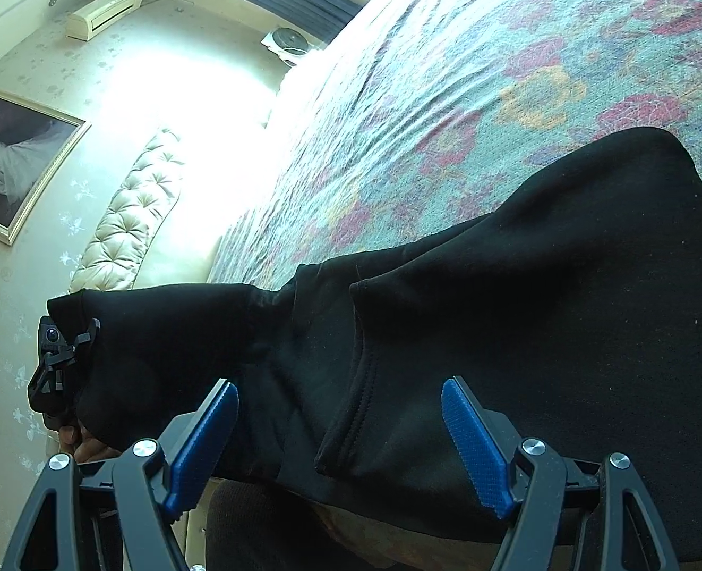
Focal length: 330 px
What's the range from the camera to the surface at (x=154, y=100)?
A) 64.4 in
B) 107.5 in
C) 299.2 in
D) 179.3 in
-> A
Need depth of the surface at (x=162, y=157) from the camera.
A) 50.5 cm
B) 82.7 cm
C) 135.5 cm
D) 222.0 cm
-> C
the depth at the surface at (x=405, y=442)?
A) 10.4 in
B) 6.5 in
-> B
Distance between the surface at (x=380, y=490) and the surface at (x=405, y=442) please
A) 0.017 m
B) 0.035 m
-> B
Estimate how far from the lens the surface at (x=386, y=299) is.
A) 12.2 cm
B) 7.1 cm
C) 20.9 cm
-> C
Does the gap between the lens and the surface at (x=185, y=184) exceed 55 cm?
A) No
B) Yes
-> B
